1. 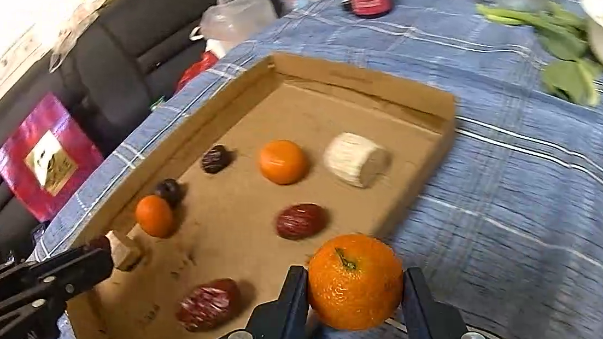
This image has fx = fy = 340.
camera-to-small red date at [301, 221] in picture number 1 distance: 20.7 cm.
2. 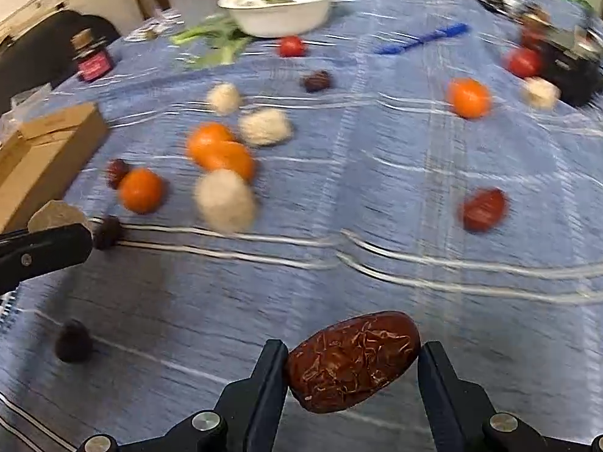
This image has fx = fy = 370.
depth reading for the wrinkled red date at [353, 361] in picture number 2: 10.6 cm.
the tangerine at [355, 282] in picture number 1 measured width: 3.1 cm.
